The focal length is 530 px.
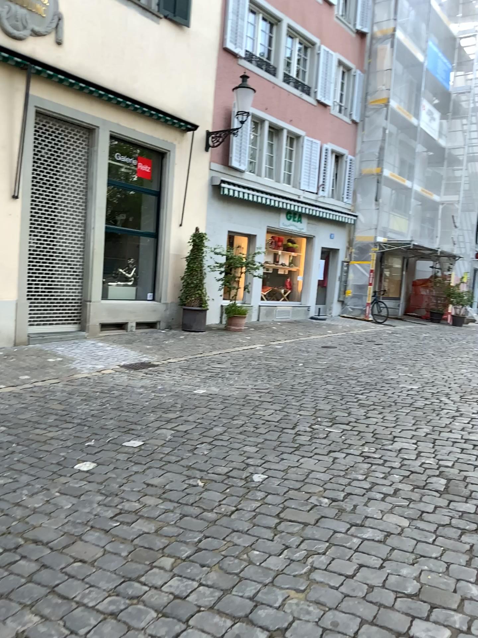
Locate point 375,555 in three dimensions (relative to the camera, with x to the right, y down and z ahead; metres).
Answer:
(0.65, 1.14, 2.53)

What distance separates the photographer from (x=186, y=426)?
4715 millimetres

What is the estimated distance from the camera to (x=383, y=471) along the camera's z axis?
3633 millimetres

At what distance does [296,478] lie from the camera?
3498 mm

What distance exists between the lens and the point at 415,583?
232 centimetres

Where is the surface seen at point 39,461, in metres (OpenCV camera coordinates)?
(-1.45, 1.04, 3.85)

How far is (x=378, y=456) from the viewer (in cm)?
393

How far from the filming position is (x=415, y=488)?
3.33 meters

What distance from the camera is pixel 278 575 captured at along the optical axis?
2.36 meters

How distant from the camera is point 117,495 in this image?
3.23 metres

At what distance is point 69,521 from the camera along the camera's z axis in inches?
115

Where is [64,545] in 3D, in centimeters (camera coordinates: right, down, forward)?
(-88, 114, 265)

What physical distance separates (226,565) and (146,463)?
1.47 m

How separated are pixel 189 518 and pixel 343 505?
890mm
